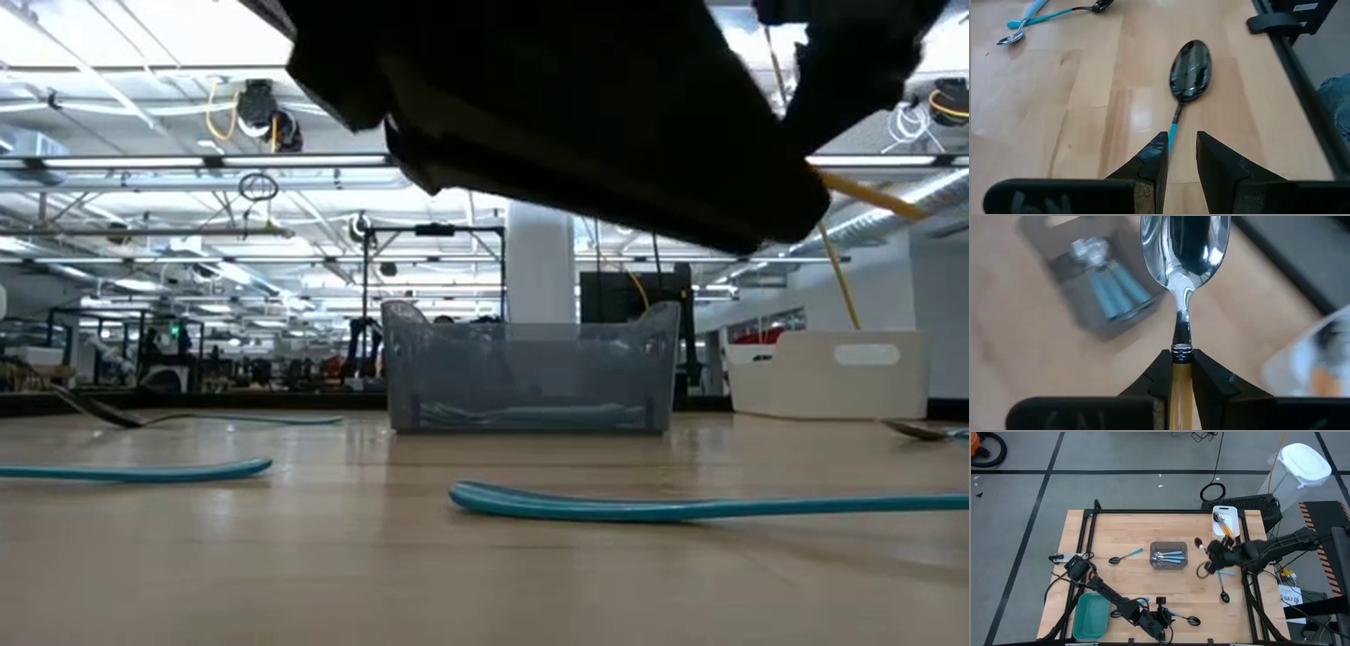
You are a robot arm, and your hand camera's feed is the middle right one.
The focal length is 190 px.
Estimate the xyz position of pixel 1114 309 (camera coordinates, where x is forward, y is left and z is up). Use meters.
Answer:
(0.294, 0.071, 0.020)

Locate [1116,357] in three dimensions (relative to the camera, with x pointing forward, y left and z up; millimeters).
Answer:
(284, 67, -50)

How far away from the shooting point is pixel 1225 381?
2.67 inches

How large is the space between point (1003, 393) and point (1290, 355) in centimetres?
42.9

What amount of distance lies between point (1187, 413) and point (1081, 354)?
8.82 inches

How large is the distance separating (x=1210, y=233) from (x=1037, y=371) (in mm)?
276

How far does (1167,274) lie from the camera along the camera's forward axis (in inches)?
4.34

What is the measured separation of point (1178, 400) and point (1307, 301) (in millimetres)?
392

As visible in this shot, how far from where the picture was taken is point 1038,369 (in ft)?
0.867

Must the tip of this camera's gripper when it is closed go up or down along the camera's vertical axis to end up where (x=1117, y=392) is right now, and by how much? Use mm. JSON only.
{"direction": "down", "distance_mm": 77}

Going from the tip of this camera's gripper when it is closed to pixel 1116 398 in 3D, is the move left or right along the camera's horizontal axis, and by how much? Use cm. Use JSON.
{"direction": "left", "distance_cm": 1.9}

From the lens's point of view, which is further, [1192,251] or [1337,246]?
[1337,246]

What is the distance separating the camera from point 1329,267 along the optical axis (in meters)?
0.370

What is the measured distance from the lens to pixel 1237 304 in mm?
343

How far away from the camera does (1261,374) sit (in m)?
0.305

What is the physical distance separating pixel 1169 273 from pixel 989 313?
0.308 metres

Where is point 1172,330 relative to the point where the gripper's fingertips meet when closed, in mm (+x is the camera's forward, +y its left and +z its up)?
(202, -7, 8)

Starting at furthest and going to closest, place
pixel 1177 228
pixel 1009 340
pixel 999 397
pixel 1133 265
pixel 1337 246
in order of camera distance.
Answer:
pixel 1337 246 → pixel 1133 265 → pixel 1009 340 → pixel 999 397 → pixel 1177 228

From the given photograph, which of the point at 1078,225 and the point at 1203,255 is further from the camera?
the point at 1078,225

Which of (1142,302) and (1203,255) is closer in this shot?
(1203,255)

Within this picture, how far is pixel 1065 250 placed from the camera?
32.9 cm

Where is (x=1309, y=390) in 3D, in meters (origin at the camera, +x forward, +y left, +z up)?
(0.300, -0.233, -0.105)

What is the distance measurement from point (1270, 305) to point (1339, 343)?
0.117m

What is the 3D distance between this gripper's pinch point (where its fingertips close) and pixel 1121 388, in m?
0.189

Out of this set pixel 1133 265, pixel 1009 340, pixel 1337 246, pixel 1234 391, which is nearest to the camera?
pixel 1234 391

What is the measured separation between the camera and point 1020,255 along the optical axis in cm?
31.9

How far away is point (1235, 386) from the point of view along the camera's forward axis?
6.5 centimetres
